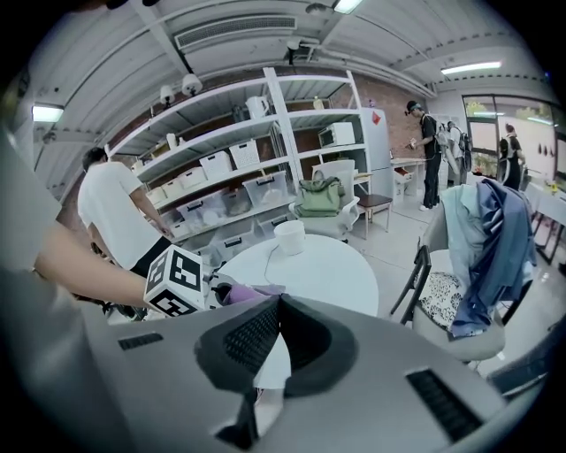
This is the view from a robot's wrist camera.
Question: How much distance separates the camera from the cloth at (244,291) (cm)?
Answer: approximately 22.6 cm

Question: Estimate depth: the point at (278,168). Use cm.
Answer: approximately 178.3 cm

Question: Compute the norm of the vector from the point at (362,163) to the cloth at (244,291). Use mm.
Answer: approximately 1966 mm

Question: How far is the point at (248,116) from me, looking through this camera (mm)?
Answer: approximately 1081 mm

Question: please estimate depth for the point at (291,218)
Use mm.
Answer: approximately 1414 mm

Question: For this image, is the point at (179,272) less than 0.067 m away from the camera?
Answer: no

